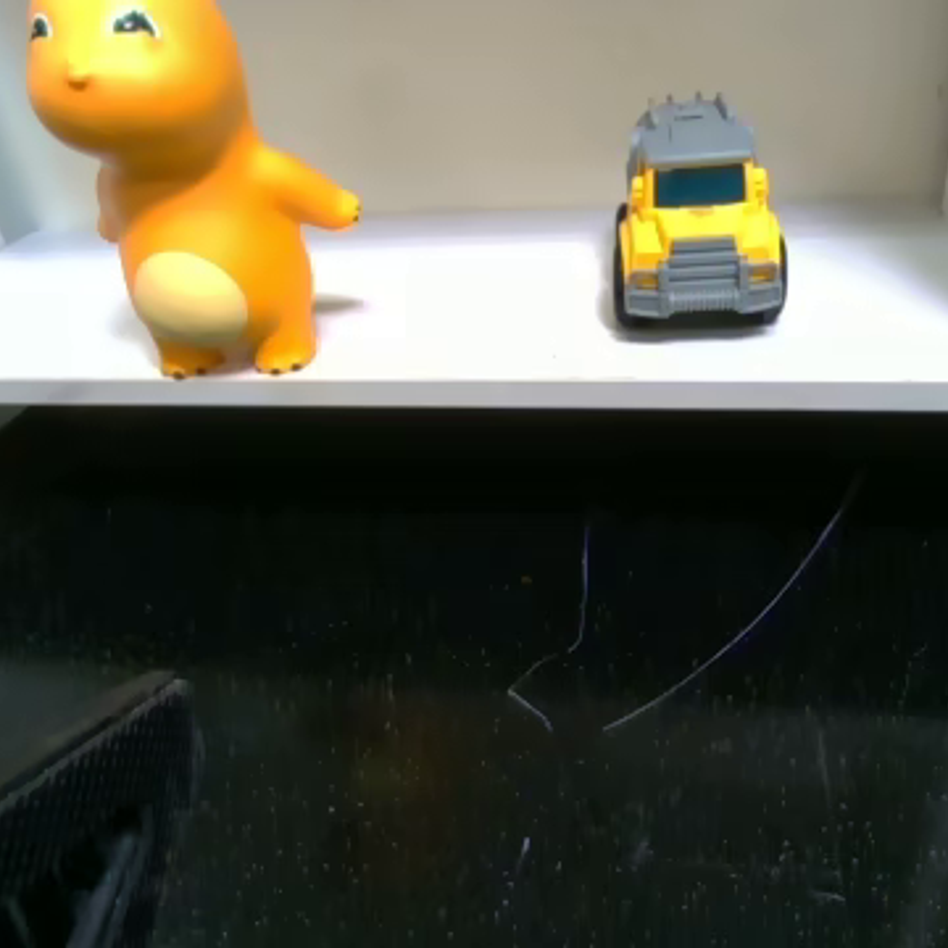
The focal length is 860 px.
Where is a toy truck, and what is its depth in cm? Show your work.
Position in the image: (699, 240)
Edges: (620, 211), (770, 211)
Apparent size = 770 − 620 = 150 px
True size ≈ 5.4 cm
Distance = focal length × true size ÷ apparent size = 860 × 5.4 ÷ 150 = 31.0 cm
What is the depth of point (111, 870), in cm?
8.6
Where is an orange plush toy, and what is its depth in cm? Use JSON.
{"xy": [138, 77], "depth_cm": 25.6}
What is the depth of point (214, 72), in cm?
27.0
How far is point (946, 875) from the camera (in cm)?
23.7
